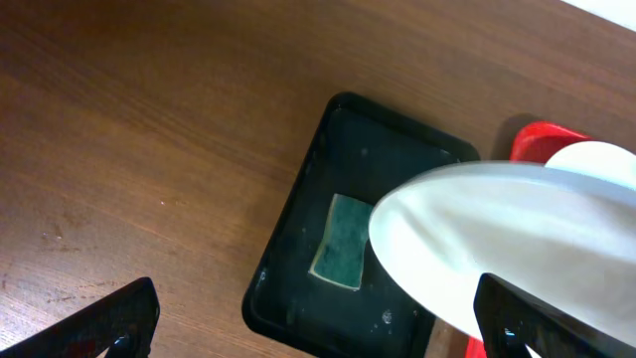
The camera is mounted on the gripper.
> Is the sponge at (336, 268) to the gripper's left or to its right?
Right.
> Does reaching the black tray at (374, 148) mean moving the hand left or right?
Right.
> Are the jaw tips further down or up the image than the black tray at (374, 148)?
Down.
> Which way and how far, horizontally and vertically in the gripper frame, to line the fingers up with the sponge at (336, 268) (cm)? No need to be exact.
Right: 2cm, then down: 17cm.
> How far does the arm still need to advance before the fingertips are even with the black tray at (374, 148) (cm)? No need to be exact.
Approx. 30cm.
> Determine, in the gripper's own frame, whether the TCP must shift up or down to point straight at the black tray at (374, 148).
Down.
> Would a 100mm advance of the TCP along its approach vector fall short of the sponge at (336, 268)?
Yes.
